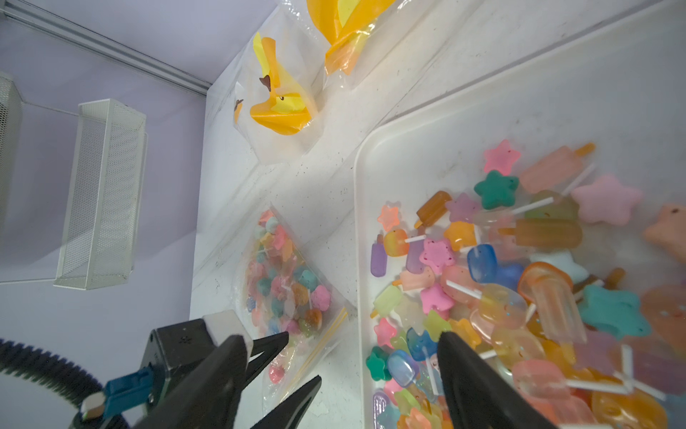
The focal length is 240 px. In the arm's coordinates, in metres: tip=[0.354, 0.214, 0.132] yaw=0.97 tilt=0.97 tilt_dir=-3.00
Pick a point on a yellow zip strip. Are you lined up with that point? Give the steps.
Yellow zip strip: pixel (344, 311)
Spot straight below the gripper: (441, 311)
Error right in the image ≈ -0.108 m
Error up in the image ≈ -0.018 m
Image right, in the arm's axes = (cos(yaw), sin(yaw)) = (cos(0.97), sin(0.97)) = (0.565, 0.825)
Image up, in the arm's axes = (-sin(yaw), cos(yaw)) = (-0.825, 0.565)
Move = error right × image right + error up × image up = -0.108 × (0.565, 0.825) + (-0.018) × (-0.825, 0.565) = (-0.046, -0.099) m
Goal = tip + move = (0.354, 0.214) + (-0.046, -0.099) = (0.308, 0.115) m
Length of the move = √((-0.046)² + (-0.099)²) = 0.109 m
Lined up (within 0.02 m)? 0.109 ≥ 0.02, so no
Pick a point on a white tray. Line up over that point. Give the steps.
White tray: pixel (601, 91)
Spot straight below the gripper: (441, 311)
Error right in the image ≈ 0.090 m
Error up in the image ≈ 0.115 m
Image right, in the arm's axes = (cos(yaw), sin(yaw)) = (cos(0.97), sin(0.97)) = (0.565, 0.825)
Image up, in the arm's axes = (-sin(yaw), cos(yaw)) = (-0.825, 0.565)
Move = error right × image right + error up × image up = 0.090 × (0.565, 0.825) + 0.115 × (-0.825, 0.565) = (-0.044, 0.139) m
Goal = tip + move = (0.354, 0.214) + (-0.044, 0.139) = (0.310, 0.353) m
Length of the move = √((-0.044)² + 0.139²) = 0.146 m
Lined up already (within 0.02 m)? 0.146 ≥ 0.02, so no
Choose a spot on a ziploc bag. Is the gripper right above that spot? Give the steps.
Ziploc bag: pixel (289, 300)
Spot straight below the gripper: (441, 311)
Error right in the image ≈ -0.181 m
Error up in the image ≈ -0.014 m, ignoring height (the point only appears above the landing spot because of the viewpoint)
Image right, in the arm's axes = (cos(yaw), sin(yaw)) = (cos(0.97), sin(0.97)) = (0.565, 0.825)
Image up, in the arm's axes = (-sin(yaw), cos(yaw)) = (-0.825, 0.565)
Move = error right × image right + error up × image up = -0.181 × (0.565, 0.825) + (-0.014) × (-0.825, 0.565) = (-0.091, -0.157) m
Goal = tip + move = (0.354, 0.214) + (-0.091, -0.157) = (0.263, 0.057) m
Length of the move = √((-0.091)² + (-0.157)²) = 0.181 m
Lined up (within 0.02 m)? 0.181 ≥ 0.02, so no
